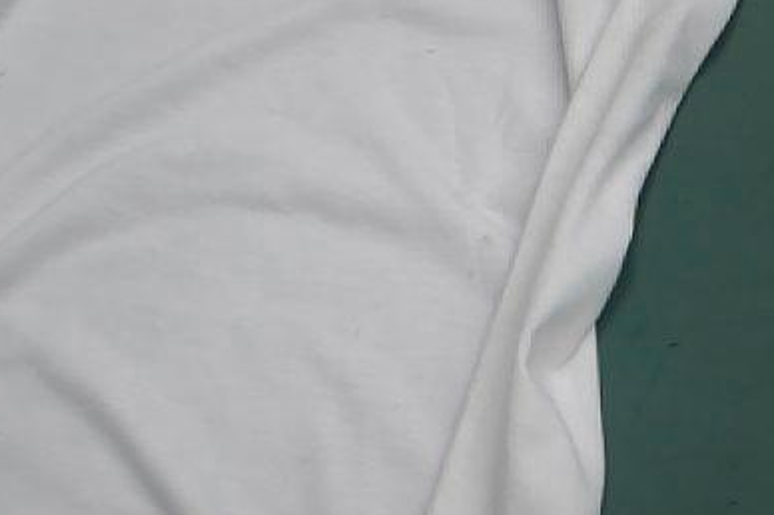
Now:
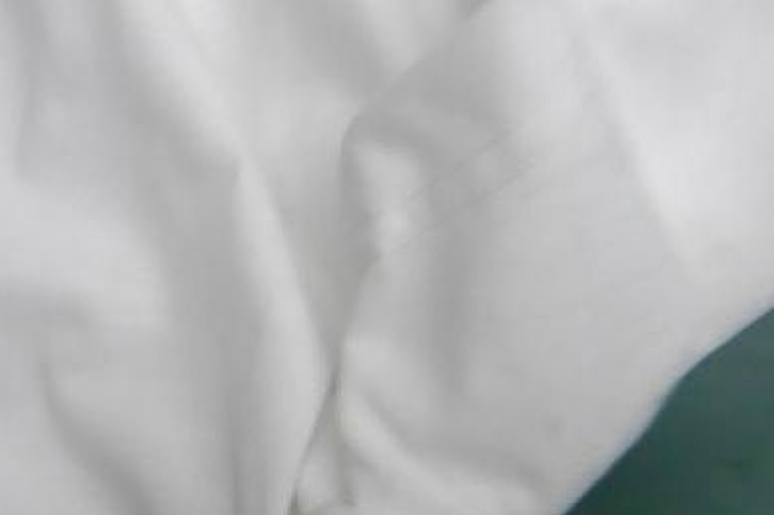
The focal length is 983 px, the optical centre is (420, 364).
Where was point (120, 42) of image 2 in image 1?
[398, 277]
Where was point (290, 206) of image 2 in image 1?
[495, 359]
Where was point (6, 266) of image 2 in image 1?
[323, 405]
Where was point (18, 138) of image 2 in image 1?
[336, 332]
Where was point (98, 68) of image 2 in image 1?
[385, 292]
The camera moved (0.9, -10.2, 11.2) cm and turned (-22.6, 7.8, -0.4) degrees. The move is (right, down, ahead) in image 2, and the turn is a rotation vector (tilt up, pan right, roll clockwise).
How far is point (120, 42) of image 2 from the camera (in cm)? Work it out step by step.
Same point in image 1: (398, 277)
Lens distortion: small
With the camera's turn undone = (398, 277) rotated by (22.6, -7.8, 0.4) degrees = (252, -157)
Disparity in y = -157 − 42 = -199 px
Pixels from centre = -157 − 364 = -521 px
Depth = (focal length × move down − pixels from centre × move ahead) ÷ disparity = (983 × (-10.2) − (-521) × 11.2) ÷ (-199) = (-10026.6 − (-5835.2)) ÷ (-199) = -4191.4 ÷ (-199) = 21.1 cm
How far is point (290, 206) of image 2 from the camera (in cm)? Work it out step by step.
Same point in image 1: (495, 359)
Lens distortion: small
With the camera's turn undone = (495, 359) rotated by (22.6, -7.8, 0.4) degrees = (361, -51)
Disparity in y = -51 − 206 = -257 px
Pixels from centre = -51 − 364 = -415 px
Depth = (focal length × move down − pixels from centre × move ahead) ÷ disparity = (983 × (-10.2) − (-415) × 11.2) ÷ (-257) = (-10026.6 − (-4648)) ÷ (-257) = -5378.6 ÷ (-257) = 20.9 cm
